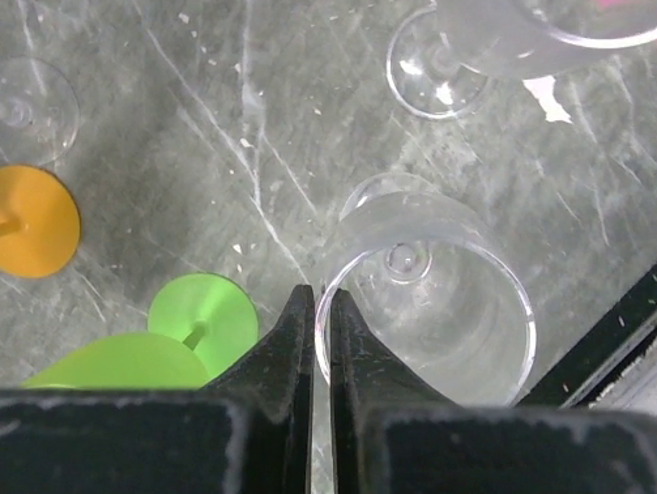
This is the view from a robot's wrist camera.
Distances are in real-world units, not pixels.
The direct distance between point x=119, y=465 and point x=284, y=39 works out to 12.1 inches.
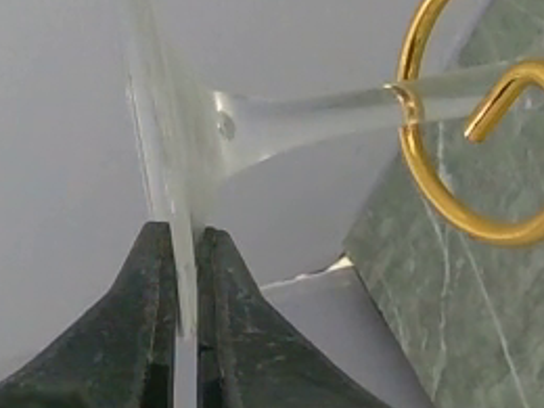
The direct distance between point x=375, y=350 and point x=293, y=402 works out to 23.7 inches.
